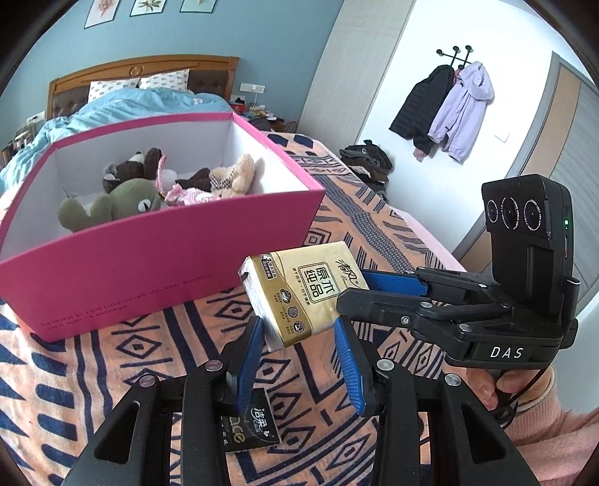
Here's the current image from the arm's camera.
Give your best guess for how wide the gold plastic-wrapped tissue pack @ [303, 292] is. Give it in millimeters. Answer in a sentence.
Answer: To fit around the gold plastic-wrapped tissue pack @ [303, 292], the fingers should spread 49 millimeters.
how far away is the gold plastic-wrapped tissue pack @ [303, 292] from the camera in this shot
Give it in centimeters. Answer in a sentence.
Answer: Seen from the camera, the gold plastic-wrapped tissue pack @ [303, 292] lies at a depth of 12.2 centimeters.
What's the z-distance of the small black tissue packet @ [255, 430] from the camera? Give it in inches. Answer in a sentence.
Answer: Relative to the camera, the small black tissue packet @ [255, 430] sits at a depth of 4.8 inches.
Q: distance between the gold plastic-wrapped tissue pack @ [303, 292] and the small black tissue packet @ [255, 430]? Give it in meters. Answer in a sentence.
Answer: From the gold plastic-wrapped tissue pack @ [303, 292] to the small black tissue packet @ [255, 430] it is 0.100 meters.
